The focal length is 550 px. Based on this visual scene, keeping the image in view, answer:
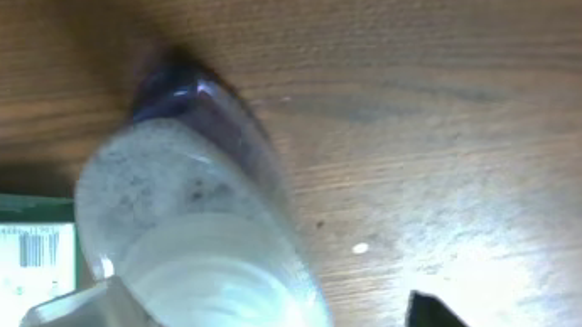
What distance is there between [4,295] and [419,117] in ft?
0.59

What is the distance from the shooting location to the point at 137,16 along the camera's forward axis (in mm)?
207

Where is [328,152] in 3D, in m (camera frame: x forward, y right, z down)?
(0.235, 0.015, -0.005)

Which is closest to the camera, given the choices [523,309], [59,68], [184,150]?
[184,150]

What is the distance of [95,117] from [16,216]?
50 millimetres

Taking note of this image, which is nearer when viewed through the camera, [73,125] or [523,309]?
[73,125]

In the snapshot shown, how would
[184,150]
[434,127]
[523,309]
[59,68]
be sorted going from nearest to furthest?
[184,150] < [59,68] < [434,127] < [523,309]

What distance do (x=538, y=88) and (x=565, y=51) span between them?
0.059ft

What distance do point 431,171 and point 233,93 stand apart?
0.302 ft

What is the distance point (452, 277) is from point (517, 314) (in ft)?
0.13

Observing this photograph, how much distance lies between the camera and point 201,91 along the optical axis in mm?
200

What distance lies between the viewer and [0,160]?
22.0 cm

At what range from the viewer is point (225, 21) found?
212 mm

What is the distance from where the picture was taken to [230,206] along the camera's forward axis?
0.13 metres

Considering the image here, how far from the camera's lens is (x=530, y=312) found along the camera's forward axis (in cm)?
27.5

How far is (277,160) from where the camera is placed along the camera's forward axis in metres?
0.23

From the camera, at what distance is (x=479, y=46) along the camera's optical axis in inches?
8.98

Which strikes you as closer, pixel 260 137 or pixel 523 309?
pixel 260 137

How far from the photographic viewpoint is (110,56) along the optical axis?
211 mm

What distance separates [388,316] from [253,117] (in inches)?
4.59

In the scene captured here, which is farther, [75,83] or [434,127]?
[434,127]

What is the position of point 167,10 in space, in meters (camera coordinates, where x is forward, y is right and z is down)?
(0.208, -0.048, -0.060)

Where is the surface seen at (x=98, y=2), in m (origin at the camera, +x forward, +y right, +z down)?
(0.204, -0.075, -0.063)
